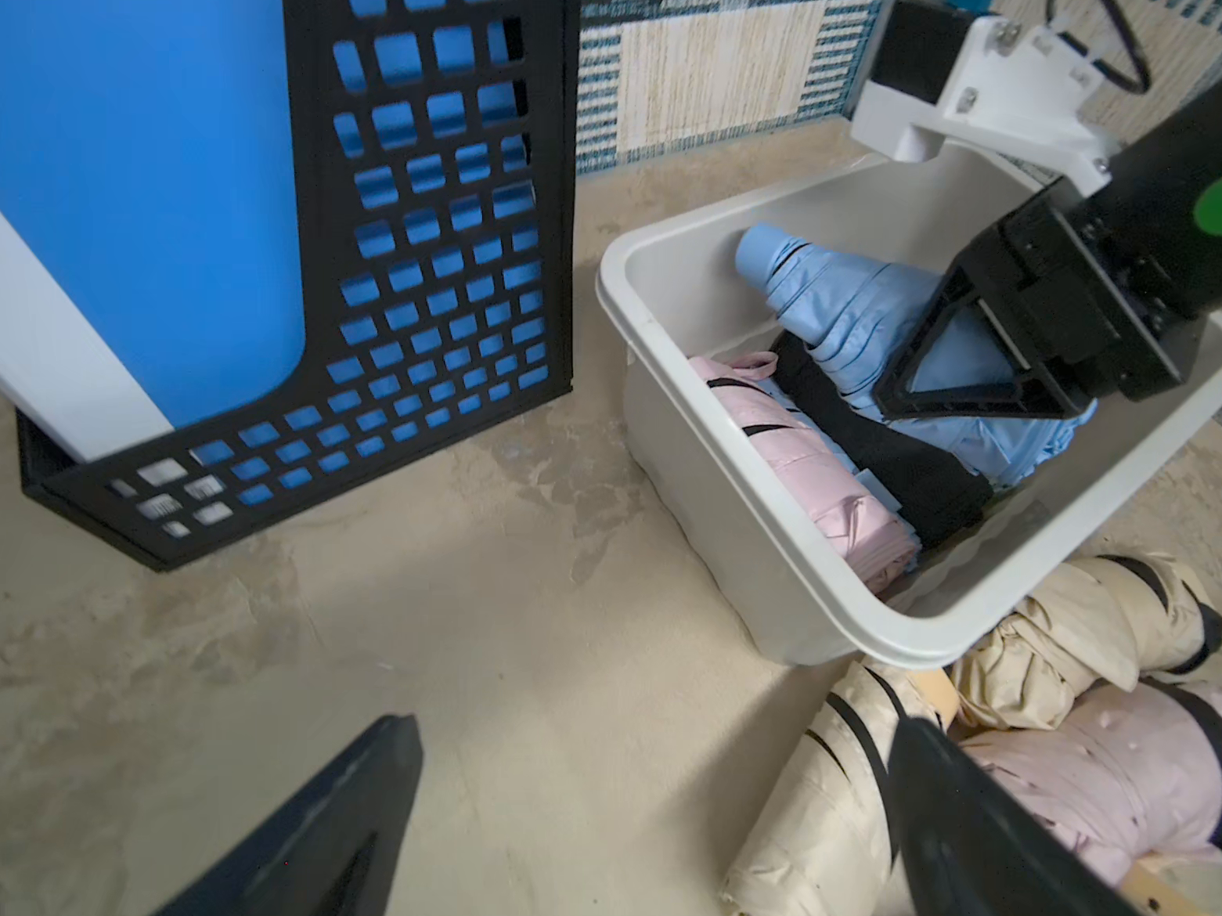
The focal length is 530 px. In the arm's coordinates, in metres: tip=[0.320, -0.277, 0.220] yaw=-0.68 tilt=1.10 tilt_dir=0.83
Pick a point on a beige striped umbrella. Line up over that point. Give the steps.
Beige striped umbrella: pixel (817, 800)
Spot straight below the gripper: (614, 811)
Offset right in the image: about 0.084 m
Offset up in the image: about 0.001 m
Image right, in the arm's axes = (cos(yaw), sin(yaw)) = (cos(-0.68), sin(-0.68)) = (0.778, -0.629)
Image up, in the arm's axes = (-sin(yaw), cos(yaw)) = (0.629, 0.778)
Move = offset right * image right + offset up * image up = 0.084 * (0.778, -0.629) + 0.001 * (0.629, 0.778) = (0.066, -0.052) m
New position = tip + move = (0.320, -0.277) + (0.066, -0.052) = (0.386, -0.329) m
Distance to move = sqrt(0.066^2 + (-0.052)^2) = 0.084 m
Lined up to begin with (within 0.02 m)? 0.084 >= 0.02, so no
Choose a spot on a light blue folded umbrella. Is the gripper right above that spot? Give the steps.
Light blue folded umbrella: pixel (833, 307)
Spot straight below the gripper: (614, 811)
Offset right in the image: about 0.093 m
Offset up in the image: about 0.189 m
Image right, in the arm's axes = (cos(yaw), sin(yaw)) = (cos(-0.68), sin(-0.68)) = (0.778, -0.629)
Image up, in the arm's axes = (-sin(yaw), cos(yaw)) = (0.629, 0.778)
Move = offset right * image right + offset up * image up = 0.093 * (0.778, -0.629) + 0.189 * (0.629, 0.778) = (0.191, 0.089) m
New position = tip + move = (0.320, -0.277) + (0.191, 0.089) = (0.511, -0.188) m
Distance to move = sqrt(0.191^2 + 0.089^2) = 0.211 m
Lined up (within 0.02 m)? 0.211 >= 0.02, so no
